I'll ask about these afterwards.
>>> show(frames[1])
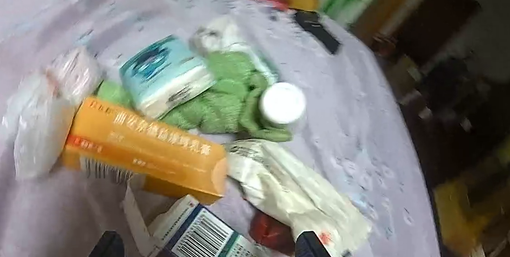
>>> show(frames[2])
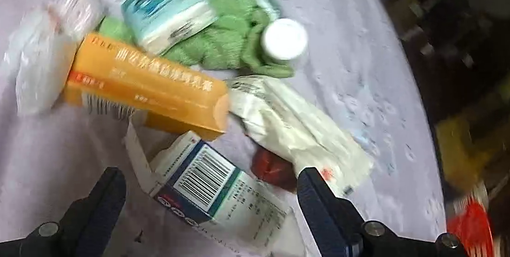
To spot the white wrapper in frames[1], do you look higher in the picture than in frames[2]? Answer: No.
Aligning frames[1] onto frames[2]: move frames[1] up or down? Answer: Up.
